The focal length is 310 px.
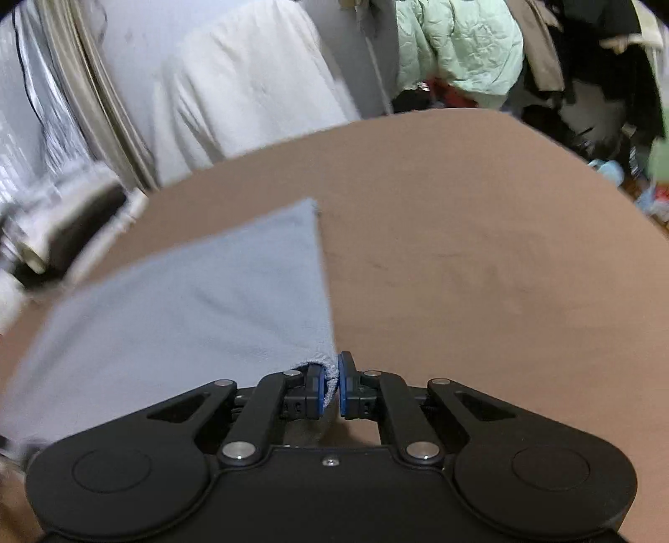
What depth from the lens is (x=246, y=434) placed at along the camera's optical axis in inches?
2.42

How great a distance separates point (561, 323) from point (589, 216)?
152 millimetres

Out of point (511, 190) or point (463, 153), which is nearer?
point (511, 190)

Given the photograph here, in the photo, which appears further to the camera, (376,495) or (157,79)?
(157,79)

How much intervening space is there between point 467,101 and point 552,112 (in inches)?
15.51

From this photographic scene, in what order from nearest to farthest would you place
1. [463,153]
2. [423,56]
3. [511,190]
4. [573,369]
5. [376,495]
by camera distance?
[376,495], [573,369], [511,190], [463,153], [423,56]

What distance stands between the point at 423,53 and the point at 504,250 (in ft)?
3.592

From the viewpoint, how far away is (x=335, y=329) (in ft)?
0.702

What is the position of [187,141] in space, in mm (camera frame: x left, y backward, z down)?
(571, -1024, -586)

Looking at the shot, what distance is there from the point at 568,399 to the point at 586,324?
5.8 centimetres

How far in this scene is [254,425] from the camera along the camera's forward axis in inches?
2.58

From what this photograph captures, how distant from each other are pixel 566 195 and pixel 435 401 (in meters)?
0.313

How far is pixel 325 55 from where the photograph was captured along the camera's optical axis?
89.8cm

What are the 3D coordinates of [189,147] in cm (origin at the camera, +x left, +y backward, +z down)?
(56.8, -104.1, -56.4)

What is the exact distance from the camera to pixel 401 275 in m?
0.237

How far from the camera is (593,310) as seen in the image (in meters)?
0.153

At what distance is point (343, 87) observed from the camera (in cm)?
98.2

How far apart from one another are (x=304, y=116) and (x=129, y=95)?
1131mm

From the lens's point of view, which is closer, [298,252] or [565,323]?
[565,323]

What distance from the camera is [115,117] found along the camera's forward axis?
114.2cm

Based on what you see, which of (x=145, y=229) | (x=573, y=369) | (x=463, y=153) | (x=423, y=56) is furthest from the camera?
(x=423, y=56)

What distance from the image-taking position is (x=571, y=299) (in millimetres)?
166

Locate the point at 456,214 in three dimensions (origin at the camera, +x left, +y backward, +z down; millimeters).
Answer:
(-121, -278, -73)
